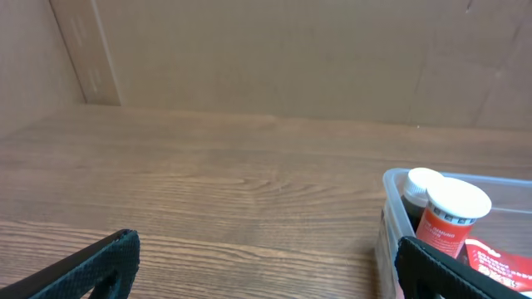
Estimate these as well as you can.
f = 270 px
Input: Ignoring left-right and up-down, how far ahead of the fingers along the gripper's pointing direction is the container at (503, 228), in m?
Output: roughly 0.185 m
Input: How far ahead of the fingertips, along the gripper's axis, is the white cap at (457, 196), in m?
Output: roughly 0.065 m
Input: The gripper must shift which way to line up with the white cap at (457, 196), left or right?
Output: right
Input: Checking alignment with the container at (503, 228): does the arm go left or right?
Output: right
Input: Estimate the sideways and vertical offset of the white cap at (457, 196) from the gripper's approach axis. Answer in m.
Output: right: 0.118 m, down: 0.026 m
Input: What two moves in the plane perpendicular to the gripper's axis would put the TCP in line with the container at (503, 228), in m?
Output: right: 0.293 m, down: 0.161 m
